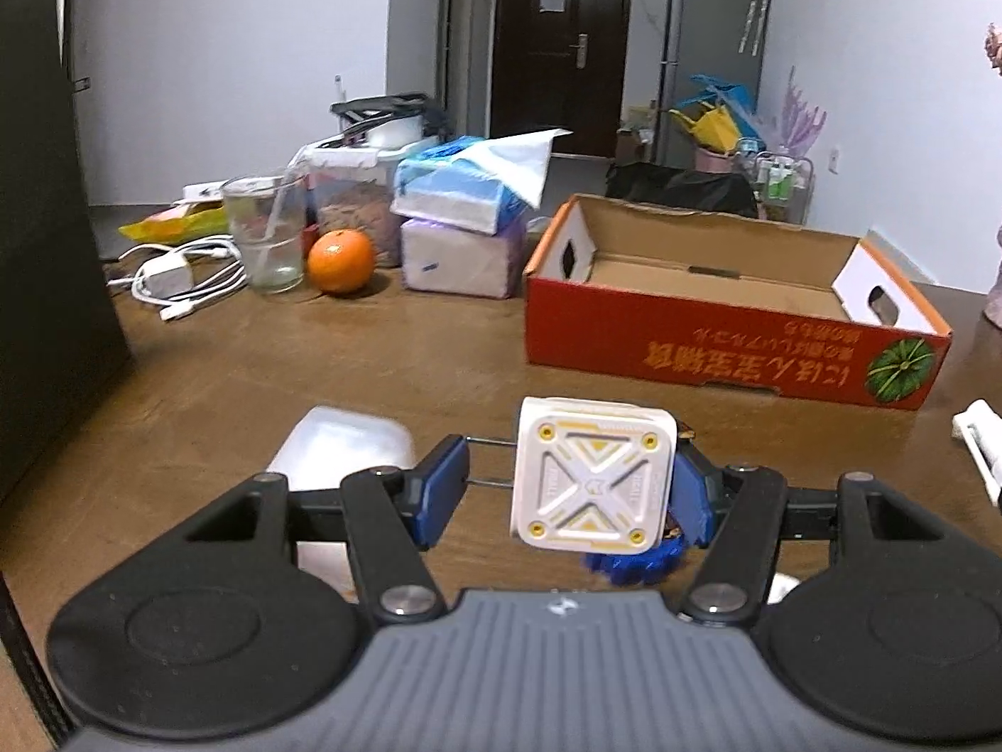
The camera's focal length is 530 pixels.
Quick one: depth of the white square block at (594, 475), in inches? approx. 4.9 inches
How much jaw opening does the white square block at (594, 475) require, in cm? approx. 3.8 centimeters
